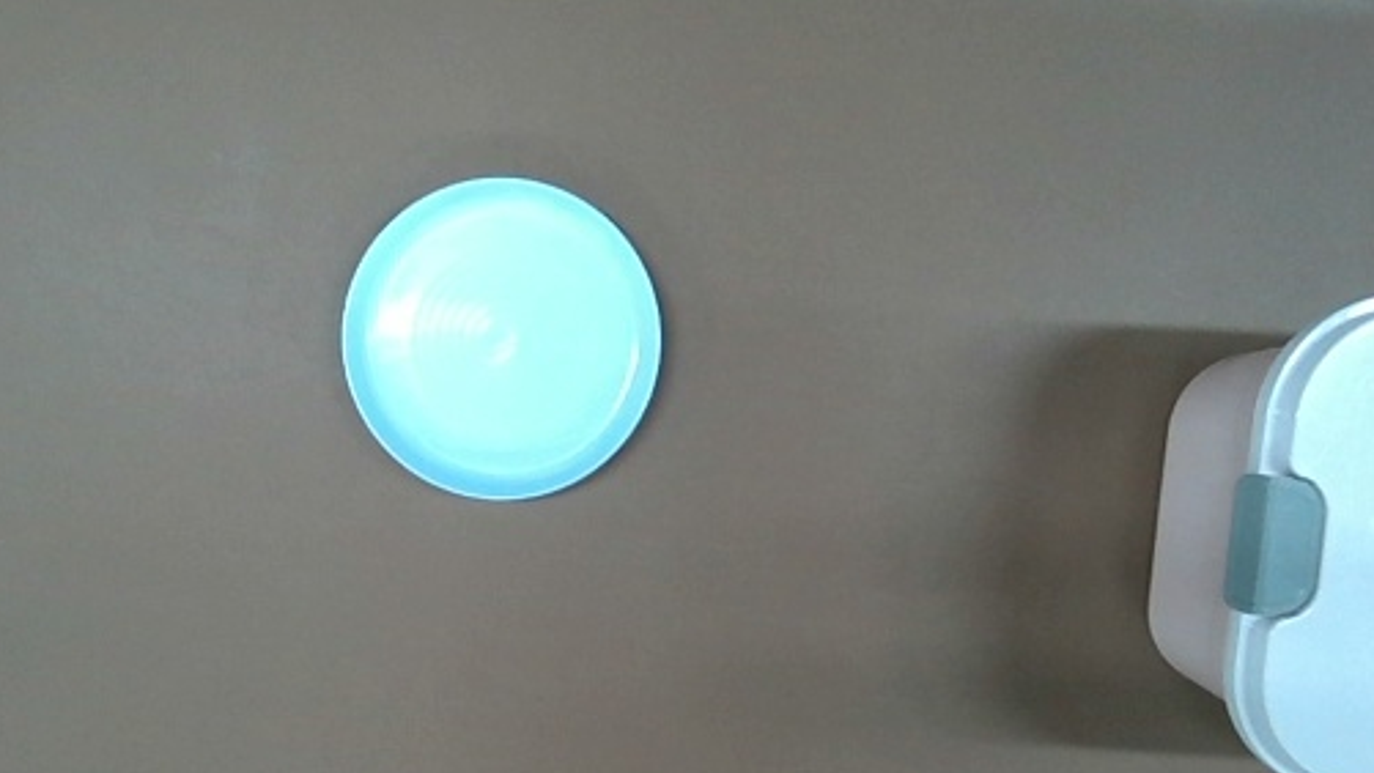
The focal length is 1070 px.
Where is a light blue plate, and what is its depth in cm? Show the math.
Pixel: (505, 341)
Edges: (341, 339), (662, 339)
Size in pixels = 662 - 341 = 321 px
Real size ~ 18.7 cm
Depth = focal length * real size / size in pixels = 1070 * 18.7 / 321 = 62.3 cm
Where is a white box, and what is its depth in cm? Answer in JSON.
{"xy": [1369, 552], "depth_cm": 48.7}
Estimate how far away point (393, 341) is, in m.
0.625
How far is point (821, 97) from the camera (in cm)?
61.7
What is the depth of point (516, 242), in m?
0.619
